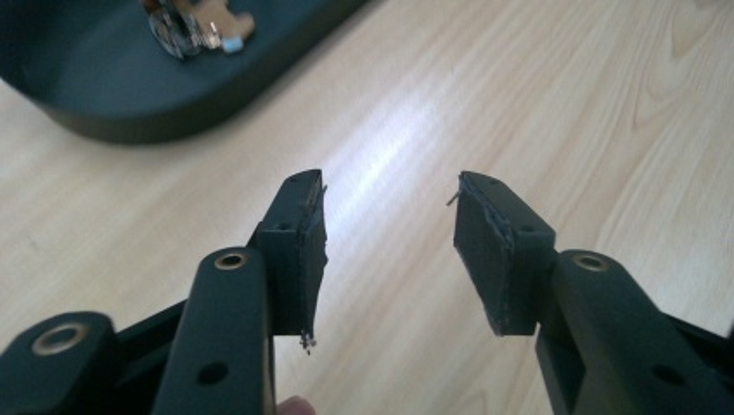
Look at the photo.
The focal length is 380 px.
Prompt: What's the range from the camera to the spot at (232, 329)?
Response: Roughly 5.8 cm

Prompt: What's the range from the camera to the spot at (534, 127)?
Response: Roughly 22.1 cm

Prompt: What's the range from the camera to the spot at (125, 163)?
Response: Roughly 19.9 cm

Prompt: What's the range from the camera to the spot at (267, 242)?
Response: Roughly 7.8 cm

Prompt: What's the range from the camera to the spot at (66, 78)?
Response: Roughly 21.5 cm

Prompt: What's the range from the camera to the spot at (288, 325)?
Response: Roughly 8.3 cm

